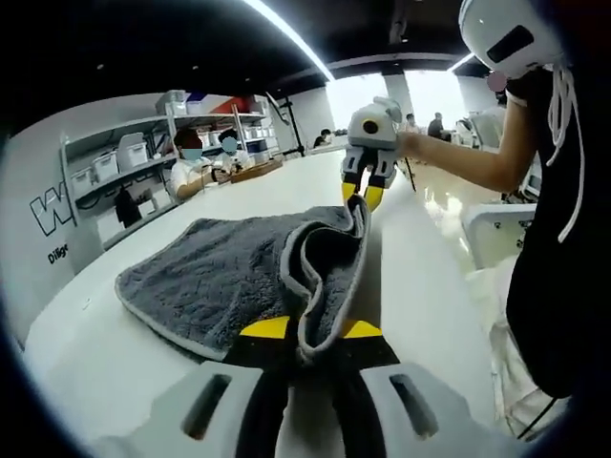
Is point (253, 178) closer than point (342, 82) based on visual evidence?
Yes

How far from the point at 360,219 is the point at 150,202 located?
2637 millimetres

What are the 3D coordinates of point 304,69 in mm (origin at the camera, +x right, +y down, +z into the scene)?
(-135, -3948, 3868)

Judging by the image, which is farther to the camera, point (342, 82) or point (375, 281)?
point (342, 82)

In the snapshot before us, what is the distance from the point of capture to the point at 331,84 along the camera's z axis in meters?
4.873

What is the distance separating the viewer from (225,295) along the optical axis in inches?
6.21

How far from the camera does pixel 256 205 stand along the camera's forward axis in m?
0.498

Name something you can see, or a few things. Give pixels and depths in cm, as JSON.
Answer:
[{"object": "grey towel", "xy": [229, 272], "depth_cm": 18.6}]

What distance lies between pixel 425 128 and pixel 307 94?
363.4cm

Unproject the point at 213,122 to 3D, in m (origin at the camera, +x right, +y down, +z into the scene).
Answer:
(-1.759, -1.944, 3.040)

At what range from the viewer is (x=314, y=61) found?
2941mm

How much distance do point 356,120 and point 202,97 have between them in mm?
4282

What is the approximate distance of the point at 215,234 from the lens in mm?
299

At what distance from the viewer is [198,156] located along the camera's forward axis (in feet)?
4.884

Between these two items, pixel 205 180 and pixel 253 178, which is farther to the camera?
pixel 205 180

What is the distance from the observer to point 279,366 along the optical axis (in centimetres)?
6.4

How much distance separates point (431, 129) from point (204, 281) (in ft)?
17.256

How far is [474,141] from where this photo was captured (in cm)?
247.4
